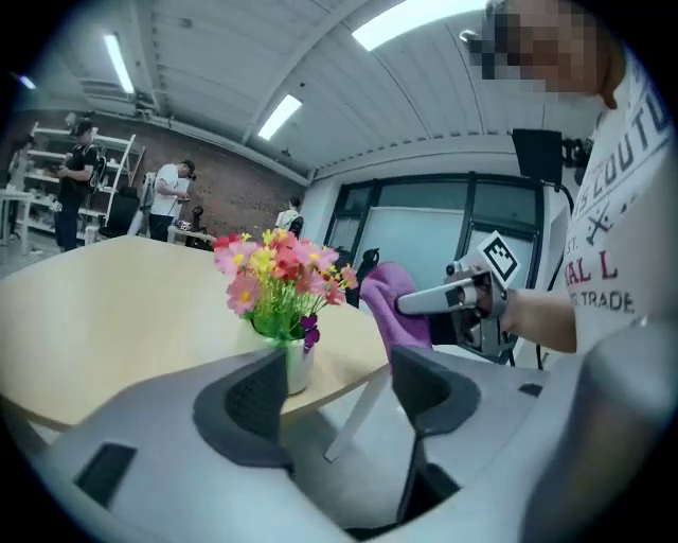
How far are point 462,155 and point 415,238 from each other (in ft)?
4.338

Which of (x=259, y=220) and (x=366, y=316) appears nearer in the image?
(x=366, y=316)

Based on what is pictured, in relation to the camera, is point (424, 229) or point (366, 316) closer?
point (366, 316)

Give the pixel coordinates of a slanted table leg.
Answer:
[355,415]

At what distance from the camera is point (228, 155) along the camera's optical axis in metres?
2.636

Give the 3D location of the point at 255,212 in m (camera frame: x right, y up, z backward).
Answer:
(-1.990, 1.388, -3.431)

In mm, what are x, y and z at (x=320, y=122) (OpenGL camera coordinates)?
(-304, 2375, -2002)

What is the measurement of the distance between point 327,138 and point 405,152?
138.7 cm

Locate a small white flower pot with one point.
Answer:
(293, 364)

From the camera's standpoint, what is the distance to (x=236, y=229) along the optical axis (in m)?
3.249

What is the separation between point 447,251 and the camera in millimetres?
1892

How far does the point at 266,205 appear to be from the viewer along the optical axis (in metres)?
3.544

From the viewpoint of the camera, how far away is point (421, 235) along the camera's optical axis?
218.5cm

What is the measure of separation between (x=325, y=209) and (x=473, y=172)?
2808mm

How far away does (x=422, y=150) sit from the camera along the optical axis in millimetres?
1814

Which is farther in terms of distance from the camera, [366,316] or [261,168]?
[261,168]

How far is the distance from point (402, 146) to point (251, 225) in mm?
3484

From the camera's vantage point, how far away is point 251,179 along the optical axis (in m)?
3.150

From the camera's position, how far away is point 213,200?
2.742m
